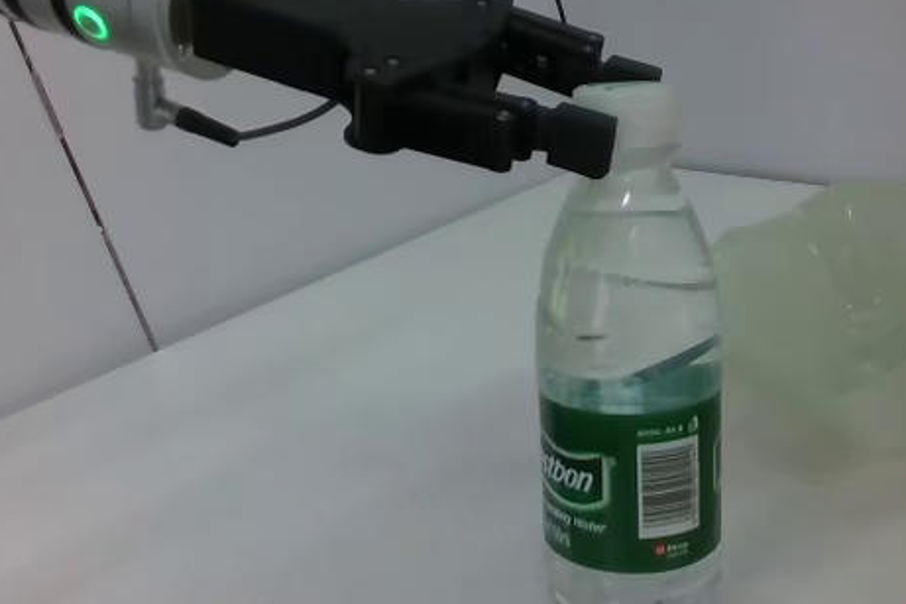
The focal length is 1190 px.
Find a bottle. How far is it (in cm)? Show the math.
Location: (627, 303)
Edges: (537, 365), (720, 365)
Apparent size = 720 − 537 = 183 px
Real size ≈ 5.8 cm
Depth = focal length × real size ÷ apparent size = 1190 × 5.8 ÷ 183 = 37.7 cm
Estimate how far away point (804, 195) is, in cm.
78.3
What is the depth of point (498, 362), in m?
0.677
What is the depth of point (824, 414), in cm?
44.0
